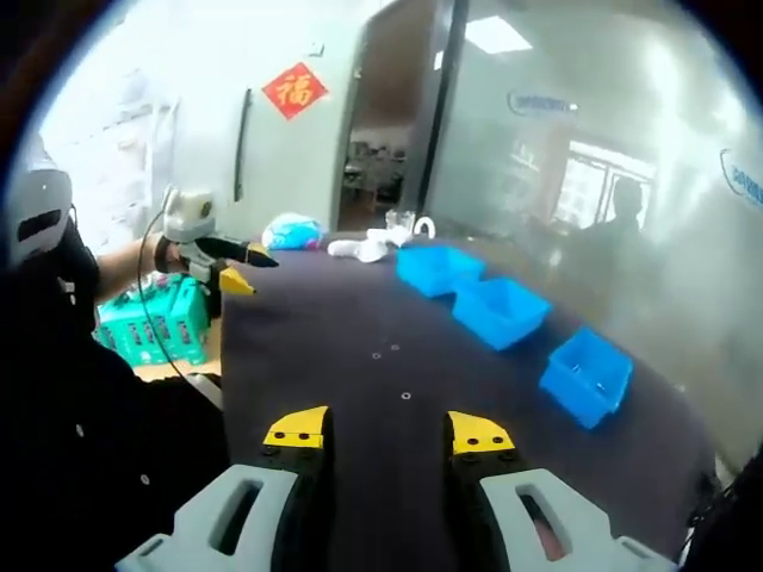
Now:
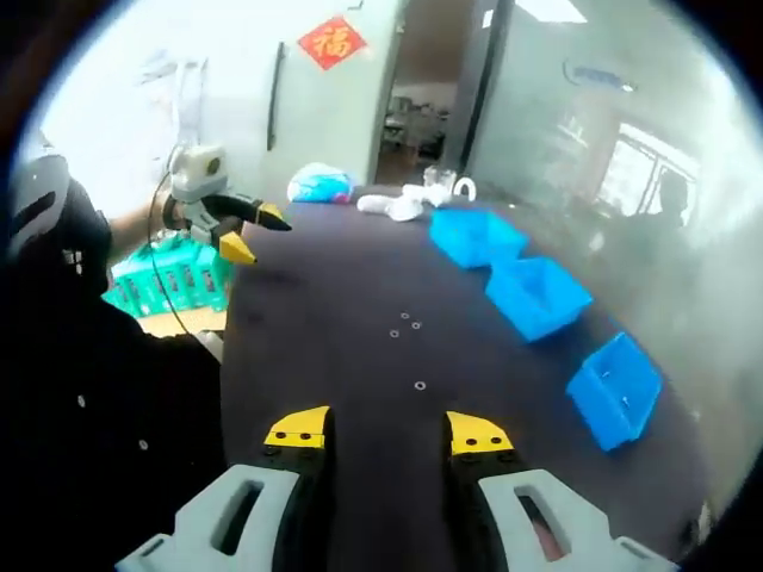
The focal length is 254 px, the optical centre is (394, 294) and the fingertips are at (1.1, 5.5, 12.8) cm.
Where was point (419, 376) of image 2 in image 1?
[404, 388]
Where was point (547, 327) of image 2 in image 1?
[514, 335]
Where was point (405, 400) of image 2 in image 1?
[396, 408]
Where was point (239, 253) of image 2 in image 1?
[239, 285]
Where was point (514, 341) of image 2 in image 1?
[484, 352]
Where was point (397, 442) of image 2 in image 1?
[395, 443]
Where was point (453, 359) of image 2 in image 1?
[432, 371]
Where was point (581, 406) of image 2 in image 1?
[556, 396]
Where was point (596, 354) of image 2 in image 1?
[561, 349]
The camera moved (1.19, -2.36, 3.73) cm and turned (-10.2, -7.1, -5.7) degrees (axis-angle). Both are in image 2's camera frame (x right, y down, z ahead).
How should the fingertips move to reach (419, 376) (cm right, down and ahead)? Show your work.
In image 1: (404, 388)
Lens distortion: small
With the camera's turn undone = (404, 388) rotated by (10.2, 7.1, 5.7) degrees = (428, 342)
Disparity in y = 342 - 376 = -34 px
Pixels from centre = 342 - 294 = 48 px
Depth = (focal length × move down - pixels from centre × move ahead) / disparity = (254 × (-2.36) - 48 × 3.73) / (-34) = (-599.44 - 179.04) / (-34) = -778.48 / (-34) = 22.9 cm
Right of the camera ≈ 2.3 cm
Down from the camera ≈ 7.7 cm
Offset = (right, down, depth) - fingertips = (2.3, 7.7, 22.9) - (1.1, 5.5, 12.8) = (1.2, 2.2, 10.1) cm
Between the fingers? no
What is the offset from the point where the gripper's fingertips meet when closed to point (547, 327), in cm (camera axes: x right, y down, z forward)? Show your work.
In image 1: (514, 335)
Lens distortion: significant, but it mostly cancels in the depth
With the camera's turn undone = (514, 335) rotated by (10.2, 7.1, 5.7) degrees = (550, 305)
Disparity in y = 305 - 327 = -22 px
Pixels from centre = 305 - 294 = 11 px
Depth = (focal length × move down - pixels from centre × move ahead) / disparity = (254 × (-2.36) - 11 × 3.73) / (-22) = (-599.44 - 41.03) / (-22) = -640.47 / (-22) = 29.1 cm
Right of the camera ≈ 20.3 cm
Down from the camera ≈ 4.3 cm
Offset = (right, down, depth) - fingertips = (20.3, 4.3, 29.1) - (1.1, 5.5, 12.8) = (19.2, -1.2, 16.3) cm
Between the fingers? no
